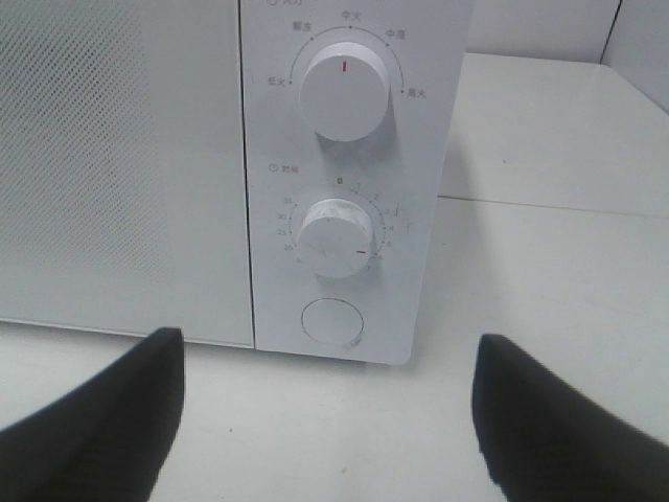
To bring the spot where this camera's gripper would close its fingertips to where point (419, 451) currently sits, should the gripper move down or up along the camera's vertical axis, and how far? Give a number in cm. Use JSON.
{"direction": "down", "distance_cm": 8.5}

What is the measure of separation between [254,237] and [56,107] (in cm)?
10.9

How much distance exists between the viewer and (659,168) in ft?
1.947

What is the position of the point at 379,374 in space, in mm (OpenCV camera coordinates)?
(28, 88, 321)

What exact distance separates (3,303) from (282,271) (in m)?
0.171

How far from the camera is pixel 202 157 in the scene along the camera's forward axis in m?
0.251

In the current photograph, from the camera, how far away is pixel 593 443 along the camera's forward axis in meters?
0.078

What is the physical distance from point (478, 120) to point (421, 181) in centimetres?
48.7

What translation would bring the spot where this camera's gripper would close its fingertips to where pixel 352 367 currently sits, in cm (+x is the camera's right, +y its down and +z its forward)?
(1.1, 5.3, 20.5)

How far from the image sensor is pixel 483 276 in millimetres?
410

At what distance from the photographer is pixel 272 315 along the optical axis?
0.977 ft

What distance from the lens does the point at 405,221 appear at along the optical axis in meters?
0.257

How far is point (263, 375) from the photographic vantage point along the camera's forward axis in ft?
1.040

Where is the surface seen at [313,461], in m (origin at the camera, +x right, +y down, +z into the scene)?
(-0.011, 0.118, 0.271)

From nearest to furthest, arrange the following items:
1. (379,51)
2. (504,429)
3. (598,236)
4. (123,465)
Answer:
1. (123,465)
2. (504,429)
3. (379,51)
4. (598,236)

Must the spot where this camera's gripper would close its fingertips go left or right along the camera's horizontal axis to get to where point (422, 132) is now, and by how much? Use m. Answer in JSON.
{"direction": "right", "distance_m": 0.039}

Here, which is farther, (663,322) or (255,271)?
(663,322)

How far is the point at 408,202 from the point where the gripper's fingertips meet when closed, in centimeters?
14.3

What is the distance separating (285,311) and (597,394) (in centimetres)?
19.3

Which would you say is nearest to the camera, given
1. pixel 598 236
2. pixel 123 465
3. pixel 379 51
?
pixel 123 465

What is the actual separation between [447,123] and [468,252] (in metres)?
0.226

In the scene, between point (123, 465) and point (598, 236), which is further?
point (598, 236)

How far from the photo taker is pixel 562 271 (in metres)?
0.421

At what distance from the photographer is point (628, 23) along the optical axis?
2.944ft

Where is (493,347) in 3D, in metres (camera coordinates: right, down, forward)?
(0.034, 0.025, 0.113)

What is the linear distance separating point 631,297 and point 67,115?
0.394 meters

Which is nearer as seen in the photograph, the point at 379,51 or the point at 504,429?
the point at 504,429
